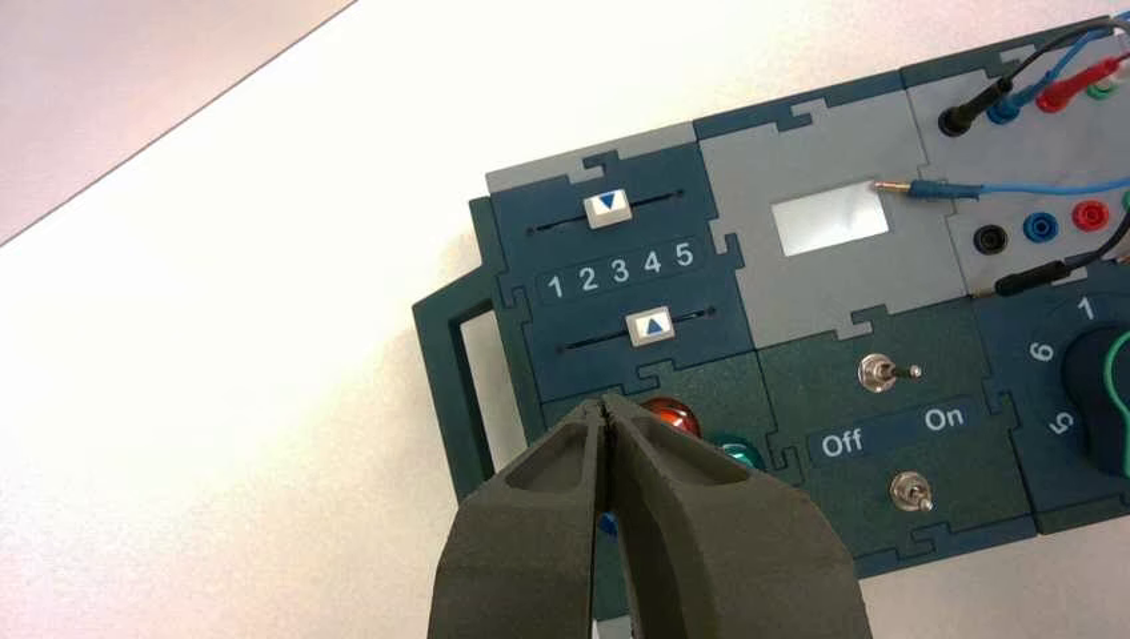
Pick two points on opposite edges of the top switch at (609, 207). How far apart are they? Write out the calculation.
True size ≈ 1.9 cm
Edge pixels: (587, 214), (630, 202)
Size in pixels = √((630 − 587)² + (214 − 202)²) = 45 px
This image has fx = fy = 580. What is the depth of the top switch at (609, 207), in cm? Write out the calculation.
Distance from the camera = focal length × true size / size in pixels = 580 × 1.9 / 45 = 24.5 cm
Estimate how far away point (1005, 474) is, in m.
0.252
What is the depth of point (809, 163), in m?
0.264
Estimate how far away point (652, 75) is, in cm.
35.6
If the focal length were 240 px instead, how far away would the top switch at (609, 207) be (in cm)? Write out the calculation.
Distance from the camera = focal length × true size / size in pixels = 240 × 1.9 / 45 = 10.1 cm
